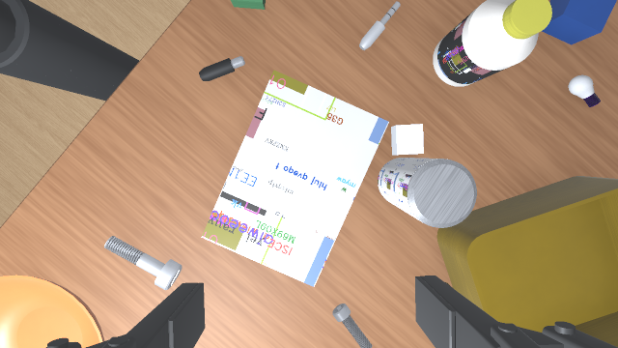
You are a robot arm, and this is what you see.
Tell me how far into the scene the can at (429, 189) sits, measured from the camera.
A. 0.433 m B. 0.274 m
B
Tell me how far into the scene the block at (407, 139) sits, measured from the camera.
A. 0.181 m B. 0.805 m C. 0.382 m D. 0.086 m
C
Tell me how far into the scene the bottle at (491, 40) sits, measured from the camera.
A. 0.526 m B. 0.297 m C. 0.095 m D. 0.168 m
B
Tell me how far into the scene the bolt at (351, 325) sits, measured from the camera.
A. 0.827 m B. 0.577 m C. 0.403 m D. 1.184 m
C
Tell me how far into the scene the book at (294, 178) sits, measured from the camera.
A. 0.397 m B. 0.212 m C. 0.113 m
A
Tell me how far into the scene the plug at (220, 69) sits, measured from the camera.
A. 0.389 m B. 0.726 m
A
